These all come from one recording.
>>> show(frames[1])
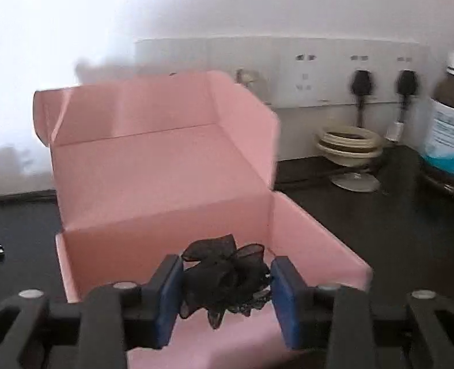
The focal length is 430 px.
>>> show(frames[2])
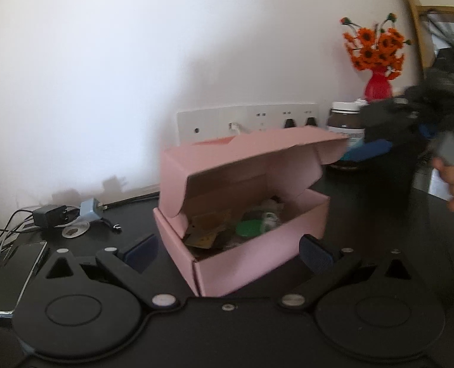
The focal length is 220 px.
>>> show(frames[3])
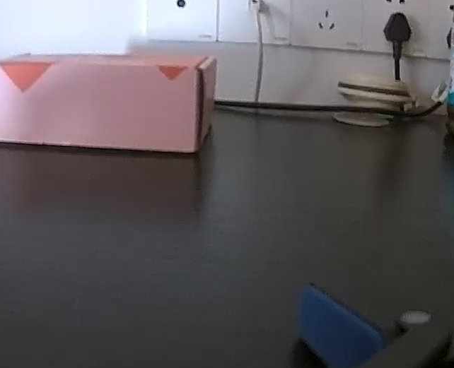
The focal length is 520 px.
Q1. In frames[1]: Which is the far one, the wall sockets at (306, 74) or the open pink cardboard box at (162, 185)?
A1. The wall sockets

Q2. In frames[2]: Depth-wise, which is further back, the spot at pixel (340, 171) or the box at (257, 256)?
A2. The spot at pixel (340, 171)

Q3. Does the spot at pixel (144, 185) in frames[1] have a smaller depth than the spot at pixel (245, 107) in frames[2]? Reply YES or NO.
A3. YES

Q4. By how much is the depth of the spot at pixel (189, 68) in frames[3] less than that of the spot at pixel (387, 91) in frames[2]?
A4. 188 millimetres

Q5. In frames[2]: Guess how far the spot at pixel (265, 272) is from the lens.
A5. 213 millimetres

